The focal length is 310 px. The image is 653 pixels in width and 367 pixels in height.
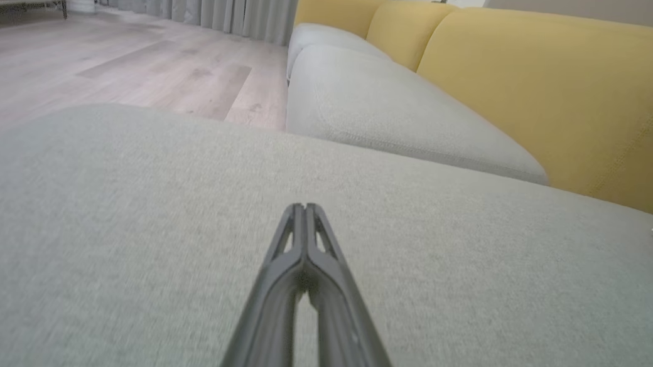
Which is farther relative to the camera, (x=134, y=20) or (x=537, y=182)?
(x=134, y=20)

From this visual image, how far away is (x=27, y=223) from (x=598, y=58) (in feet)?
3.313

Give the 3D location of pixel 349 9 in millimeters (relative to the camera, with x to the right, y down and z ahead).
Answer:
(183, -1416, 2528)

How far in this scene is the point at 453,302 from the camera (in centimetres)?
21.1

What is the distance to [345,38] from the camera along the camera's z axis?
77.14 inches

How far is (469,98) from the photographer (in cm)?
112.6

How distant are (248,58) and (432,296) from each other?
2.565 meters

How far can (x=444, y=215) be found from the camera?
30.1cm

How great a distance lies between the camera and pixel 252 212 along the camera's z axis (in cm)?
23.5

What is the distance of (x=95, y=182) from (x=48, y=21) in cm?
274.5

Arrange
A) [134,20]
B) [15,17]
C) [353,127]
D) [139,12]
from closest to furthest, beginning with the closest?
[353,127] → [15,17] → [134,20] → [139,12]

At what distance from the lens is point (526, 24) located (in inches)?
38.22

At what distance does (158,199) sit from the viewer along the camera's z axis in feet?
0.734

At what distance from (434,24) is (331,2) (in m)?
1.275

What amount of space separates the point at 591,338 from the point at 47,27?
2.792 metres

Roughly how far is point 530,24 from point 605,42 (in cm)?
28.9

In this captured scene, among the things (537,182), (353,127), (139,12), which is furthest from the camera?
(139,12)

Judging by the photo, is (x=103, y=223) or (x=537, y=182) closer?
(x=103, y=223)

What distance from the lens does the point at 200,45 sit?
2.437m

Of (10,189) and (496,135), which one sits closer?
(10,189)

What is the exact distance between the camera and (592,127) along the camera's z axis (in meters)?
0.687

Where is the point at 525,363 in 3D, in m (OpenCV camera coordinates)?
(0.120, 0.109, 0.186)

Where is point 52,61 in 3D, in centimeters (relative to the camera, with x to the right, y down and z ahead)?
(-134.0, -60.1, 137.6)
